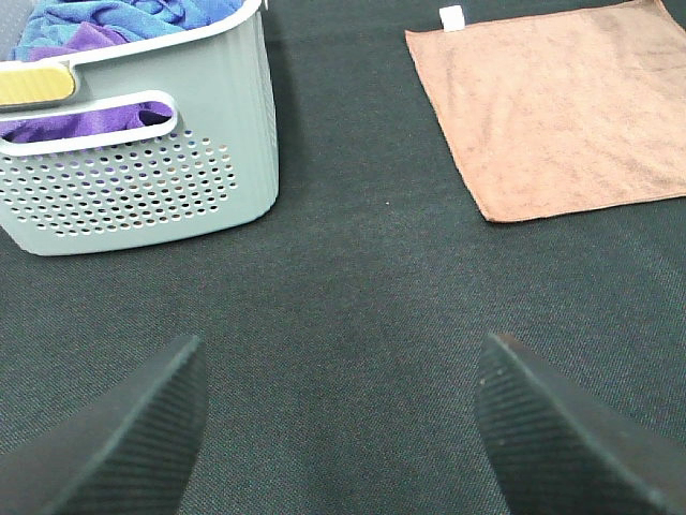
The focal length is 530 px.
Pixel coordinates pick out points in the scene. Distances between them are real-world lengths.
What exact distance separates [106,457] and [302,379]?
31.4cm

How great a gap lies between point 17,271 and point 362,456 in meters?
0.327

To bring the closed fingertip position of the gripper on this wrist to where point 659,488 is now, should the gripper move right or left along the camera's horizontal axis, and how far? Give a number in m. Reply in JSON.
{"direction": "right", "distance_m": 0.038}

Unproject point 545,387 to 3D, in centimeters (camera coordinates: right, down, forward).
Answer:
(3.5, 2.7, 9.2)

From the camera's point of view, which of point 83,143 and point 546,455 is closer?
point 546,455

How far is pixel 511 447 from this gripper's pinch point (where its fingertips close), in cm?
3.9

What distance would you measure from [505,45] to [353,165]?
27.2 cm

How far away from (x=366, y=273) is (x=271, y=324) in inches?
3.44

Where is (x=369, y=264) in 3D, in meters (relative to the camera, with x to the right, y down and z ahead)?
(0.024, 0.025, 0.440)

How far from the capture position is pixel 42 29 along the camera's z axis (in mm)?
511

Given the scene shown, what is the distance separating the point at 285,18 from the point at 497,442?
0.681 meters

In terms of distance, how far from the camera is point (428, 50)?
2.095 feet

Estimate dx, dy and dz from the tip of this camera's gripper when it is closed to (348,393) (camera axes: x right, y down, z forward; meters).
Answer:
(0.006, 0.079, 0.249)

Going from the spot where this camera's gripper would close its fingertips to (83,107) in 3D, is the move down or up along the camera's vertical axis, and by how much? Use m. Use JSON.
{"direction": "up", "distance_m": 0.112}

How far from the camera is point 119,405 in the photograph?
0.282 feet

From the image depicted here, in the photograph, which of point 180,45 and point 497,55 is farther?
point 497,55

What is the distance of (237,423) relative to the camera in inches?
14.17

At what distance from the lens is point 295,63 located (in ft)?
2.076

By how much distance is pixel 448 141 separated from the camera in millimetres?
534

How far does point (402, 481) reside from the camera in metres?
0.332

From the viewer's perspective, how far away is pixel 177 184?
0.410 meters

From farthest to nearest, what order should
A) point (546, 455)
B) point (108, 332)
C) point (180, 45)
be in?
point (108, 332) → point (180, 45) → point (546, 455)

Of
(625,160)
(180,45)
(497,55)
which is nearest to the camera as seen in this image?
(180,45)

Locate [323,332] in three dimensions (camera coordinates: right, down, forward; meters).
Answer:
(-0.014, 0.074, 0.402)

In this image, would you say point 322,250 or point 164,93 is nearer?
point 164,93

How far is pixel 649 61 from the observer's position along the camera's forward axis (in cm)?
60.6

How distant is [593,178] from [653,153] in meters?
0.072
